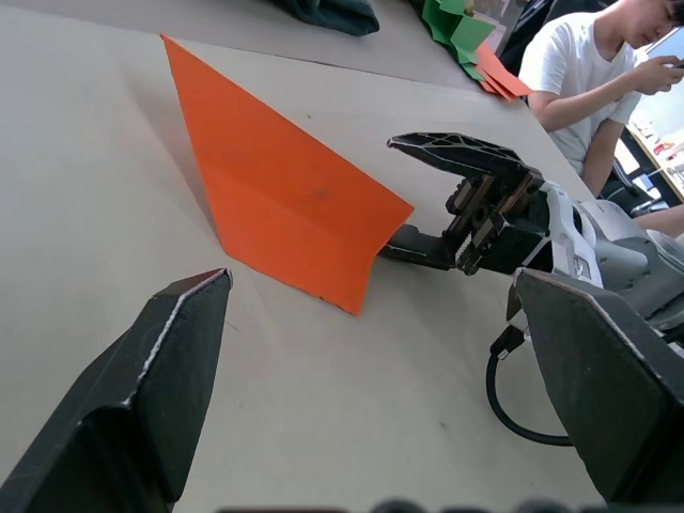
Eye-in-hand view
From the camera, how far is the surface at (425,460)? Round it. 21 centimetres
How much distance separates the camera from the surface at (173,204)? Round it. 21 centimetres
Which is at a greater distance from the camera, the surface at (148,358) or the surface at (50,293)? the surface at (50,293)
